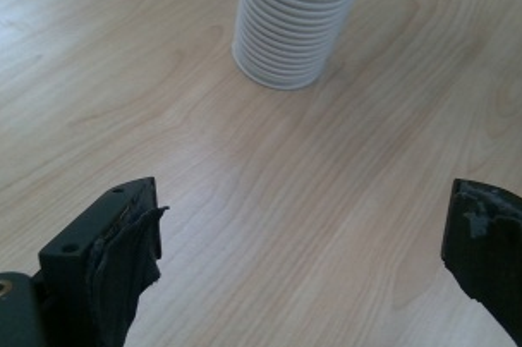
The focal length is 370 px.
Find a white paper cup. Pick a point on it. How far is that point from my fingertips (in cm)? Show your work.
Where the fingertips would meet: at (297, 200), depth ≈ 11.2 cm
White paper cup: at (291, 18), depth ≈ 22.6 cm
Ahead = object depth − fingertip depth = 22.6 − 11.2 = 11.4 cm
Right of the fingertips ≈ 0.6 cm
Down from the fingertips ≈ -10.9 cm
Distance = √(ahead² + right² + down²) = √(11.4² + 0.6² + (-10.9)²) = 15.8 cm
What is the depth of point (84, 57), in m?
0.26
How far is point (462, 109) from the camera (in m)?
0.31
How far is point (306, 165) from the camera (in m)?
0.25
